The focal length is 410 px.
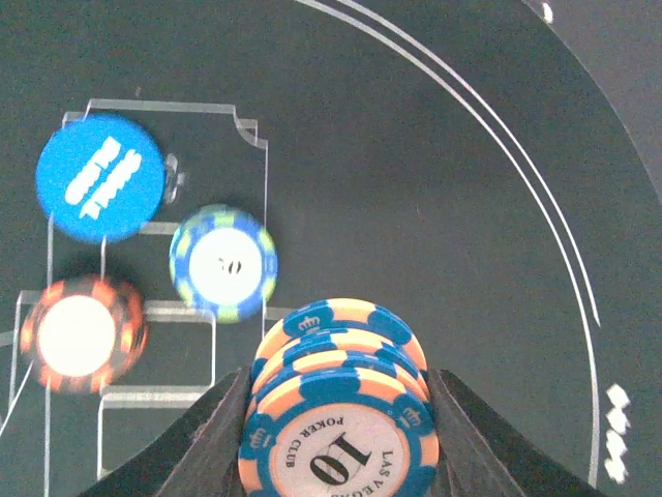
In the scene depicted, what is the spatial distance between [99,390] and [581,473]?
21.2 cm

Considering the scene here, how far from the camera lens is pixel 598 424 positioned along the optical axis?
0.180m

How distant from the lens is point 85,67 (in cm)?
16.1

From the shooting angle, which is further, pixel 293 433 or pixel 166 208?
pixel 166 208

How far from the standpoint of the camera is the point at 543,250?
0.581 ft

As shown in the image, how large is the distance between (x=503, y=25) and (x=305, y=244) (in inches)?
5.06

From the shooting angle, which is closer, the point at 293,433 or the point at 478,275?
the point at 293,433

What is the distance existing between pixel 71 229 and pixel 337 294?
109mm

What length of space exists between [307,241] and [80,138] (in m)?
0.098

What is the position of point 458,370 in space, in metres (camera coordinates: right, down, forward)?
(0.057, 0.052, 0.175)

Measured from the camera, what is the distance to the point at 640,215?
18.1 centimetres

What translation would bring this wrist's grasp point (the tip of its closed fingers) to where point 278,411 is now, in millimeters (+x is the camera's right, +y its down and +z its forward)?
(-11, -7, -29)

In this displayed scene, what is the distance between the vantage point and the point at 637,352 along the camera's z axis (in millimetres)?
181

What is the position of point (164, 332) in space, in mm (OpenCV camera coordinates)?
(-66, 34, 164)

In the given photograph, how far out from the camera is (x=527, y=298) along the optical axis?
0.177m

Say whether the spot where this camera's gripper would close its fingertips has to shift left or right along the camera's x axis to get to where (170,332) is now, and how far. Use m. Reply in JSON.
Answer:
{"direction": "left", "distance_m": 0.067}

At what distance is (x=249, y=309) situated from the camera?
15.7 cm

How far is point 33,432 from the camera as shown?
161mm

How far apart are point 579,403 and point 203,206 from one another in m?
0.186

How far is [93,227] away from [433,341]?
0.480 ft

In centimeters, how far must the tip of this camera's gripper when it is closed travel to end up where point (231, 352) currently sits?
8.3

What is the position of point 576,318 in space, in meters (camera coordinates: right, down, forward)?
(0.111, 0.031, 0.179)

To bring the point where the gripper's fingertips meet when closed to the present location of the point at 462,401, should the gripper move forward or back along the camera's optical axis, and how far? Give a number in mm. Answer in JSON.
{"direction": "back", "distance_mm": 25}

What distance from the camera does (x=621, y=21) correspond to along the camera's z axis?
18.0cm
